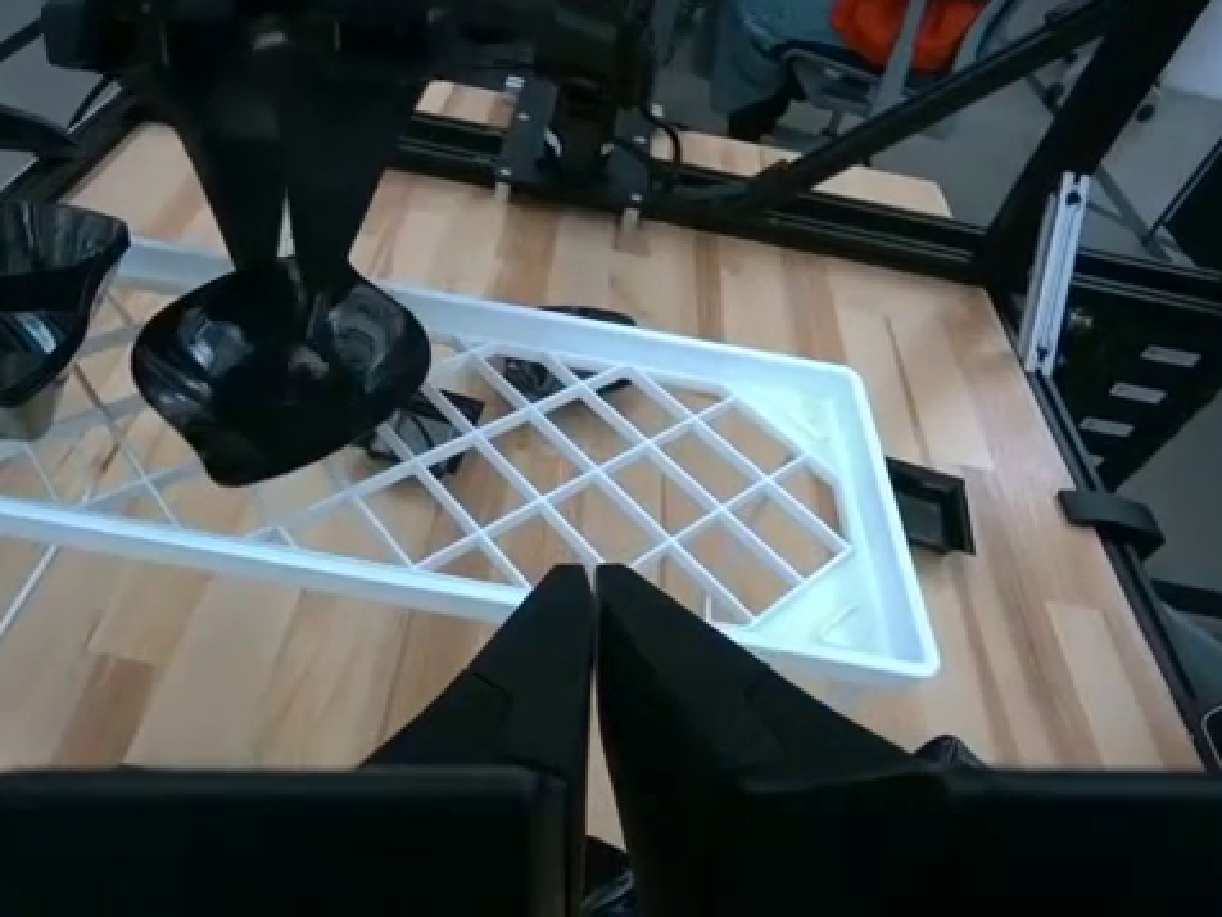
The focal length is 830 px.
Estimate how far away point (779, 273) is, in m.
0.662
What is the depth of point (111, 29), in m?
0.260
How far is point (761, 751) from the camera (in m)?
0.061
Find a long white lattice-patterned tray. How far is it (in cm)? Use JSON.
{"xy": [779, 497], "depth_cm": 29.0}
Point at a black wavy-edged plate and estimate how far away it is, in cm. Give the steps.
Position in the image: (270, 368)
Endpoints: (164, 421), (398, 303)
Apparent size = sqrt((398 - 164)^2 + (421 - 303)^2) = 262 px
Physical size ≈ 8.2 cm
Depth = focal length * physical size / apparent size = 830 * 8.2 / 262 = 26.0 cm
